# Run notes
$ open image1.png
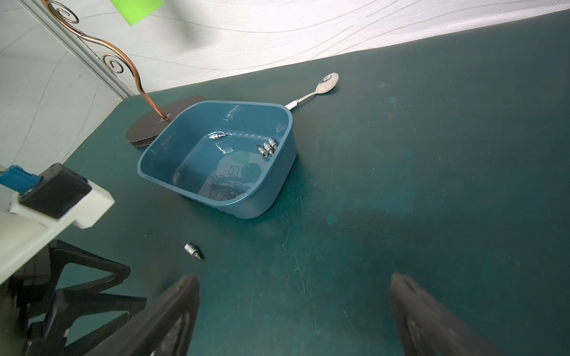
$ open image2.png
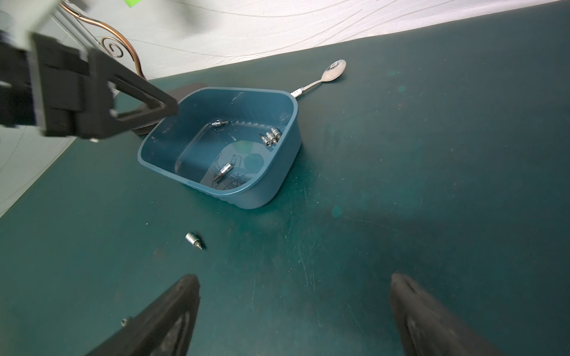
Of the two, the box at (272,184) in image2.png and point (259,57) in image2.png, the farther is point (259,57) in image2.png.
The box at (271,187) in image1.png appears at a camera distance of 10.4 inches.
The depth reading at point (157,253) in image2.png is 11.0 inches.
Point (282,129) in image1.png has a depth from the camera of 12.6 inches.
